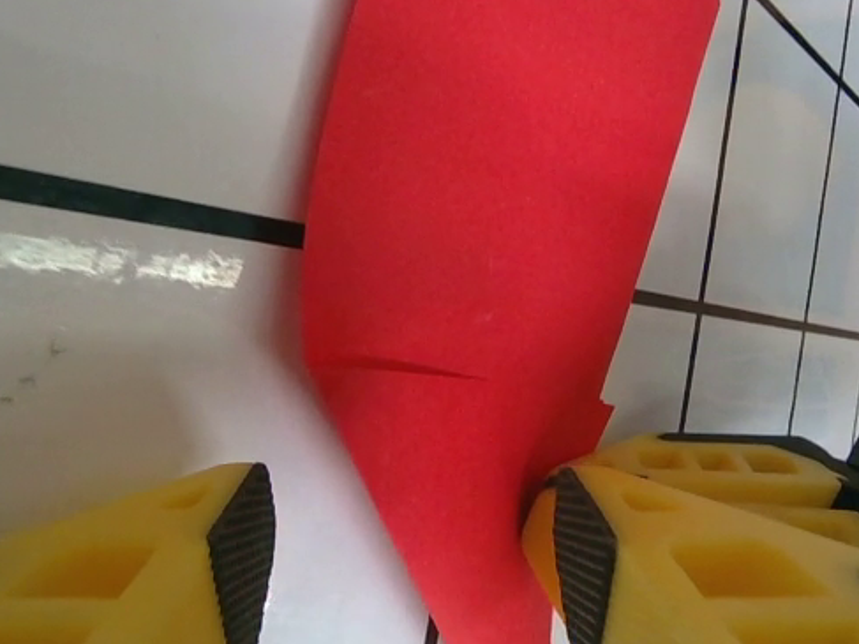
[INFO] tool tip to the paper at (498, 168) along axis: 5.7 centimetres.
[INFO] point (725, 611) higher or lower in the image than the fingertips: Lower.
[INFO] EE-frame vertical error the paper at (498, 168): Up 2.6 centimetres.
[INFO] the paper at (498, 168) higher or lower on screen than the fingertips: Higher.
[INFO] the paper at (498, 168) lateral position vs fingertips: Right 1.6 centimetres.
